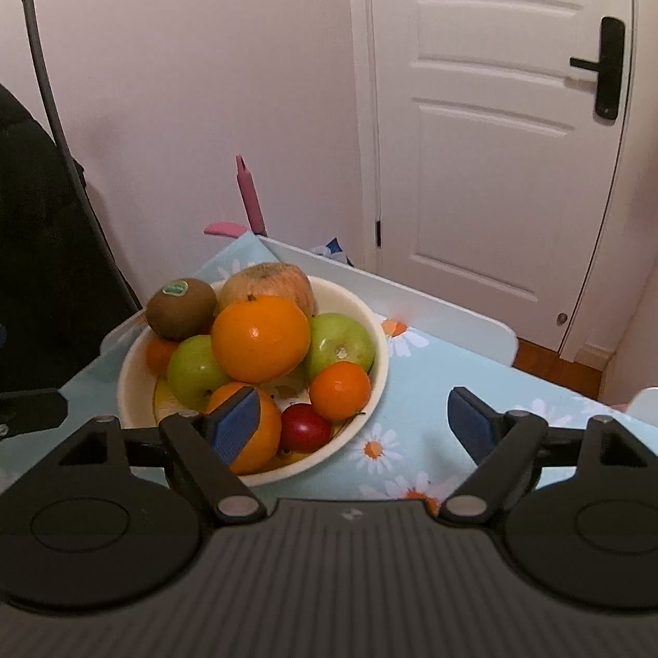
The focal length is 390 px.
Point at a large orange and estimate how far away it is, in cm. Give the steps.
Pixel: (260, 335)
Edge pixels: (216, 358), (306, 317)
Apparent size = sqrt((306 - 216)^2 + (358 - 317)^2) = 99 px
Physical size: about 5.9 cm
Distance from the camera = focal length * physical size / apparent size = 390 * 5.9 / 99 = 23.2 cm
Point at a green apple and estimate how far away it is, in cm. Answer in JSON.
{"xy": [338, 337], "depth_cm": 25.3}
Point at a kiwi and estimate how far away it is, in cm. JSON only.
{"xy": [179, 311], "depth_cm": 27.1}
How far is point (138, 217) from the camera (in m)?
0.716
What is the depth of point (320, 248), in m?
1.295
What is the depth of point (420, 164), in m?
1.184
